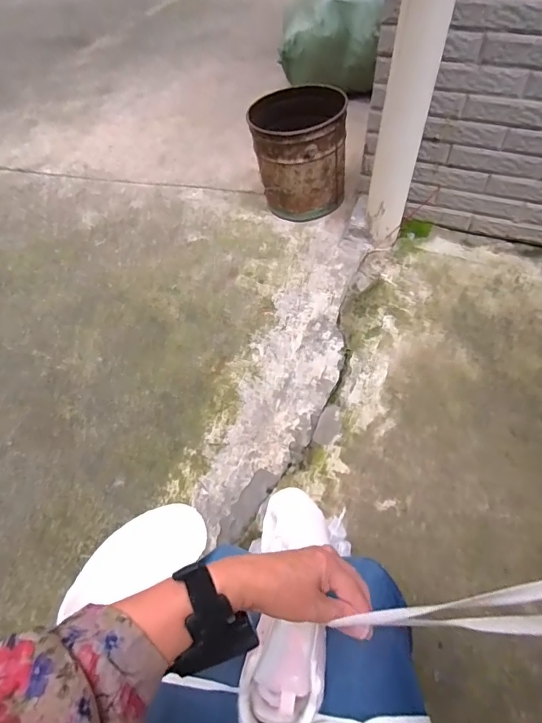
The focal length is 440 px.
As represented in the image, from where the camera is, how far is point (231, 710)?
470 millimetres

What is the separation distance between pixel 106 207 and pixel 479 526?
1681mm

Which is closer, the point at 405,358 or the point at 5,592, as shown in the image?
the point at 5,592

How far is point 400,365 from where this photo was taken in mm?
1196

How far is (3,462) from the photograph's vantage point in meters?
1.105

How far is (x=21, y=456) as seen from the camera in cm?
111.6

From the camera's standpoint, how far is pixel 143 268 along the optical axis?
1.468 meters

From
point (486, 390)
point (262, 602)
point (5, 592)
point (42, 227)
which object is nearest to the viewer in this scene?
point (262, 602)

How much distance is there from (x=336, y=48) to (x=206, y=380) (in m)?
1.767

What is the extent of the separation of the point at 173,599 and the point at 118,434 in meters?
0.842

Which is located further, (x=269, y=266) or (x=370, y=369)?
(x=269, y=266)

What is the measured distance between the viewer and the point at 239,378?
119.4 cm

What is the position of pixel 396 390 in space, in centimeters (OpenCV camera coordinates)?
(33.2, 7.7, 115.2)

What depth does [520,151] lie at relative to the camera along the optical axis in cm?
121.1

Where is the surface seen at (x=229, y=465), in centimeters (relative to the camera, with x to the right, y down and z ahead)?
(-10.0, 24.9, 104.8)

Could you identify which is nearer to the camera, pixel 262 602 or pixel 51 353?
pixel 262 602

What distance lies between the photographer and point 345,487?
1.010 m

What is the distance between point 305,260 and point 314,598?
46.87 inches

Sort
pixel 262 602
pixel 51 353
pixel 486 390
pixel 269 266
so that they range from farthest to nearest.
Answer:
pixel 269 266, pixel 51 353, pixel 486 390, pixel 262 602

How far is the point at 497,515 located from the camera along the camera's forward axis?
1001mm

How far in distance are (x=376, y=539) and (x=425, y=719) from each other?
503 mm

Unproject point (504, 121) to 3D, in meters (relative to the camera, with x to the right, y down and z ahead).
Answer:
(0.620, -0.636, 1.156)

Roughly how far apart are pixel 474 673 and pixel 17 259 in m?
1.821
